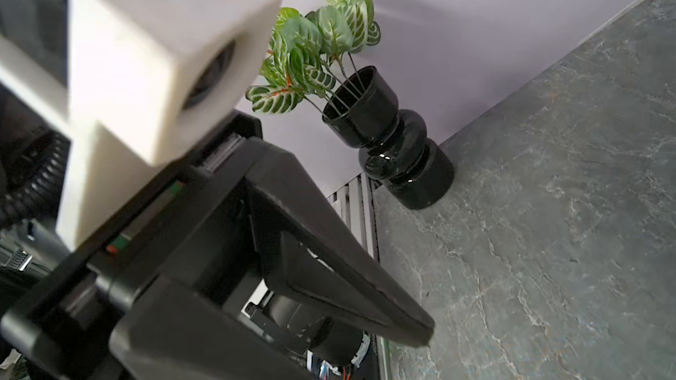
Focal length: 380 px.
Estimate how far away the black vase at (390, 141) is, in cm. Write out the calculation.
Physical size ≈ 19.3 cm
Edges: (342, 85), (439, 198)
Size in the image = √((439 − 342)² + (198 − 85)²) = 149 px
Distance from the camera = focal length × physical size / size in the image = 380 × 19.3 / 149 = 49.2 cm
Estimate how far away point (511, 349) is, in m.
0.344
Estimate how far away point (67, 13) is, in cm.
6.1
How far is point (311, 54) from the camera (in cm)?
46.8
